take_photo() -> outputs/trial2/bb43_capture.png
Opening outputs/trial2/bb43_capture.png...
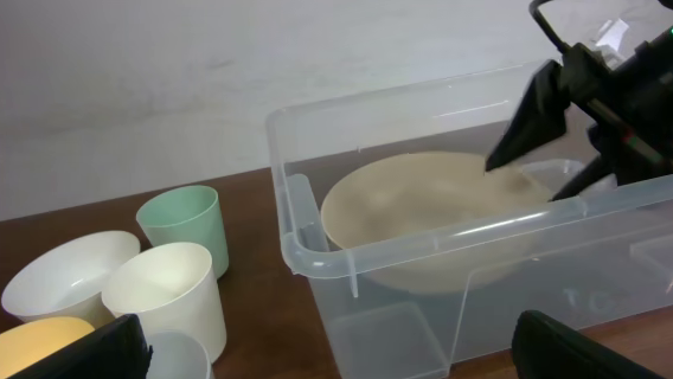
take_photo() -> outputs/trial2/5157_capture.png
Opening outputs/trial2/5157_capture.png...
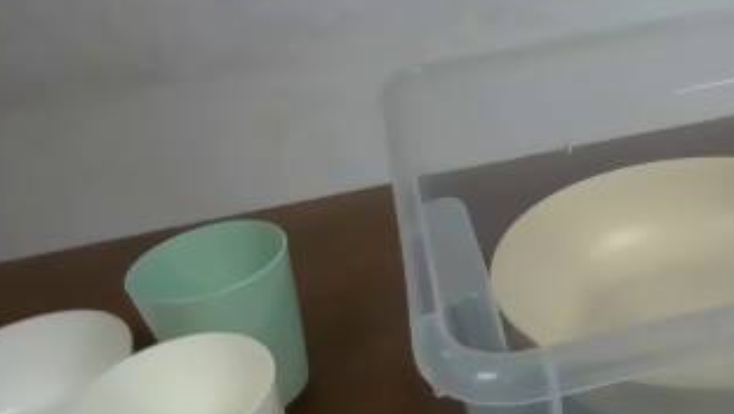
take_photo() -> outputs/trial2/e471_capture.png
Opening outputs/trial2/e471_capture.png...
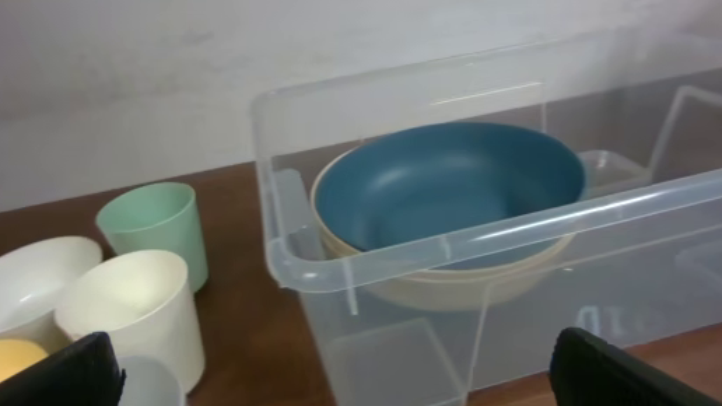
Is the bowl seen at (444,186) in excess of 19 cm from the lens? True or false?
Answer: true
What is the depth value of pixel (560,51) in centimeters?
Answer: 44.8 cm
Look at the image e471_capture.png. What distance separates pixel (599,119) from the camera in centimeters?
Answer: 49.7 cm
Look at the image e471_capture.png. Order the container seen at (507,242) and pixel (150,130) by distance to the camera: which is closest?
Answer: the container seen at (507,242)
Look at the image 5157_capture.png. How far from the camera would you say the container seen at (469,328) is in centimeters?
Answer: 20.6 cm
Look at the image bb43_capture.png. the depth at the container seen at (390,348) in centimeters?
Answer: 24.0 cm
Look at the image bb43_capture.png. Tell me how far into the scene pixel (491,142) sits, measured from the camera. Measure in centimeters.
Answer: 47.0 cm
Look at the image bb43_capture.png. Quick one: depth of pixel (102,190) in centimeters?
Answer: 61.1 cm
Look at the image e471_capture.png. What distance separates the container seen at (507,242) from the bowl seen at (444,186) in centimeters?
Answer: 23.6 cm
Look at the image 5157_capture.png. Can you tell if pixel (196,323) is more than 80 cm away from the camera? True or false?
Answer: false
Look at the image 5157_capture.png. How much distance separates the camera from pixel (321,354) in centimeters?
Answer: 45.1 cm
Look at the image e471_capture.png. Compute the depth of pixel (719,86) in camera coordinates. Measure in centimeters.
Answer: 37.7 cm
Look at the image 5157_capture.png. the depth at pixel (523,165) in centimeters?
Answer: 43.1 cm
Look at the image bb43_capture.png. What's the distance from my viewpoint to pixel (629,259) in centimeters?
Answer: 25.0 cm
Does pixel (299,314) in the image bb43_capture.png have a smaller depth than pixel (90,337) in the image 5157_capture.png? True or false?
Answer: true
